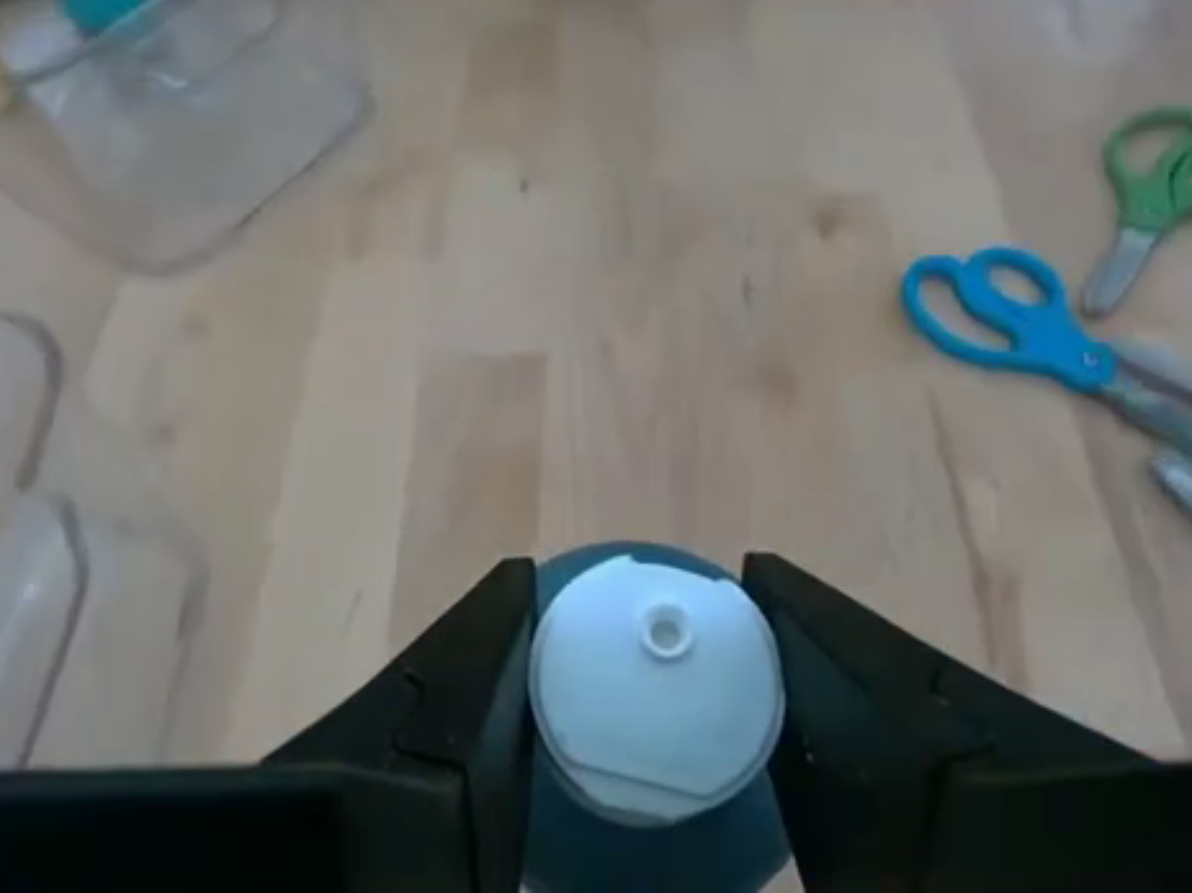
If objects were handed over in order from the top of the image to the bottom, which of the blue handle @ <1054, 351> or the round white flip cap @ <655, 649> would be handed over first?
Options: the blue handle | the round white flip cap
the blue handle
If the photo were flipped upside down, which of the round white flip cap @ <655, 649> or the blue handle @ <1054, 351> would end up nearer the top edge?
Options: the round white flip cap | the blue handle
the round white flip cap
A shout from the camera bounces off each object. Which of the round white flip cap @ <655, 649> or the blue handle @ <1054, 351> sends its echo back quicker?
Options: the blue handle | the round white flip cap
the round white flip cap
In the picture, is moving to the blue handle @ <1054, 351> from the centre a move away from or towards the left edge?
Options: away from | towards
away from
